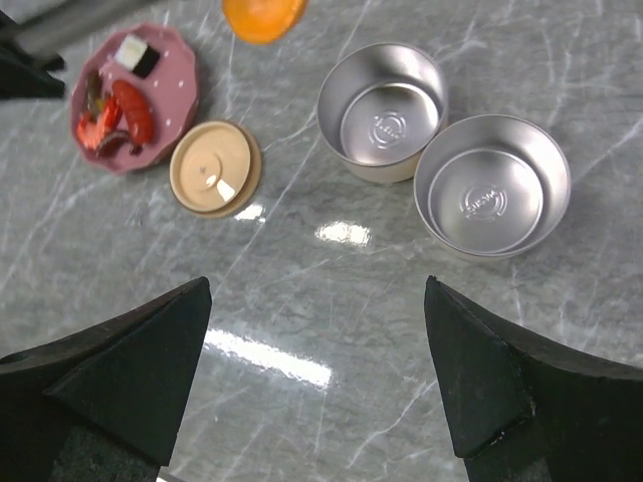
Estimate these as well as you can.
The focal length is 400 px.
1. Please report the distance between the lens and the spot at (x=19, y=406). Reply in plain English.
The range from the camera to the spot at (x=19, y=406) is 0.059 metres.
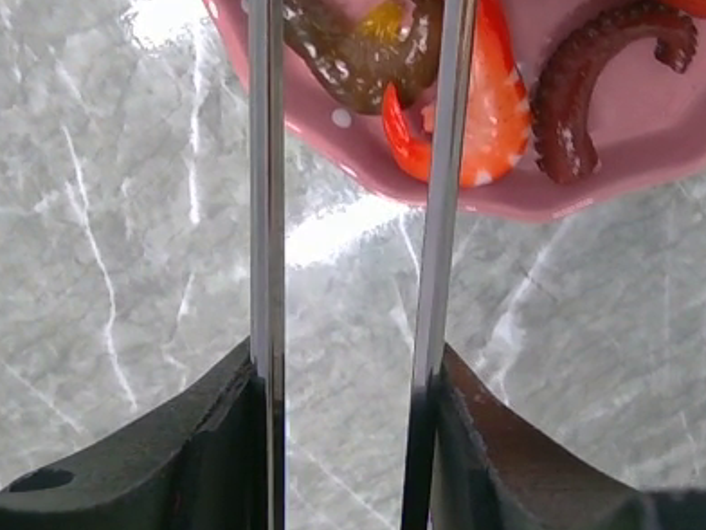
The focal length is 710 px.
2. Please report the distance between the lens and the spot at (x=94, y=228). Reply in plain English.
The range from the camera to the spot at (x=94, y=228) is 0.280 metres.
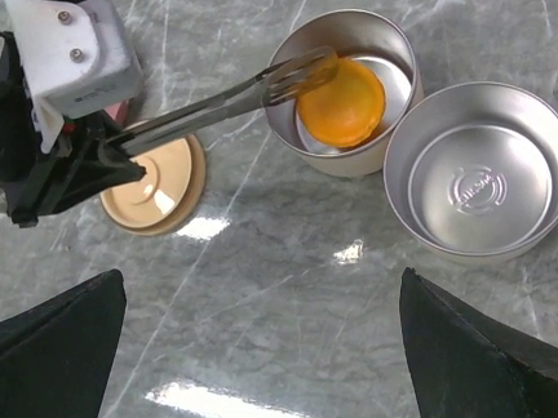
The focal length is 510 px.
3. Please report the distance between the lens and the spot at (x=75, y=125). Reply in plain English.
The range from the camera to the spot at (x=75, y=125) is 0.265 metres.
